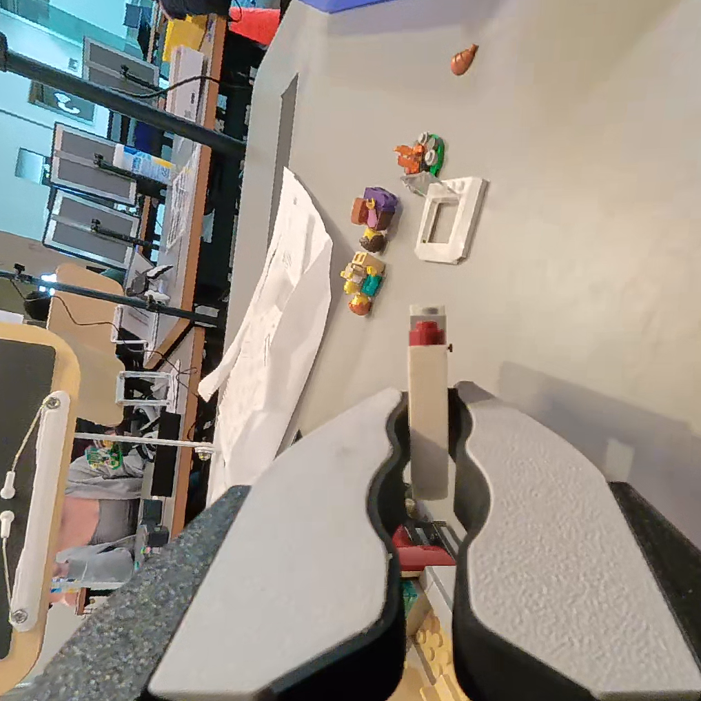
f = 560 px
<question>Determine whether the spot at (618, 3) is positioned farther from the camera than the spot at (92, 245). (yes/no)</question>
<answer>no</answer>
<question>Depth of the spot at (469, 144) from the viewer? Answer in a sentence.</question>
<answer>The spot at (469, 144) has a depth from the camera of 295 mm.</answer>
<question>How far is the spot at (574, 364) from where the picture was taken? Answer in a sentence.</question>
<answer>Relative to the camera, the spot at (574, 364) sits at a depth of 196 mm.</answer>
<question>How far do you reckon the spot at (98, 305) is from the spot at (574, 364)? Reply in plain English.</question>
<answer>Straight-line distance, the spot at (98, 305) to the spot at (574, 364): 2251 mm.</answer>
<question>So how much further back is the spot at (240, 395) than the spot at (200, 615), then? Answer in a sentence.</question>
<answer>Compared with the spot at (200, 615), the spot at (240, 395) is farther from the lens by 489 mm.</answer>
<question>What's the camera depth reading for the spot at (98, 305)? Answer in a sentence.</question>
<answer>The spot at (98, 305) has a depth from the camera of 2224 mm.</answer>
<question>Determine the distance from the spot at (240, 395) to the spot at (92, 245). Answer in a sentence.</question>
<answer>From the spot at (240, 395) to the spot at (92, 245) it is 2290 mm.</answer>
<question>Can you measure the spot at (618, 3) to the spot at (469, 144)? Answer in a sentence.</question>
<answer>Measured point to point, the spot at (618, 3) and the spot at (469, 144) are 90 mm apart.</answer>
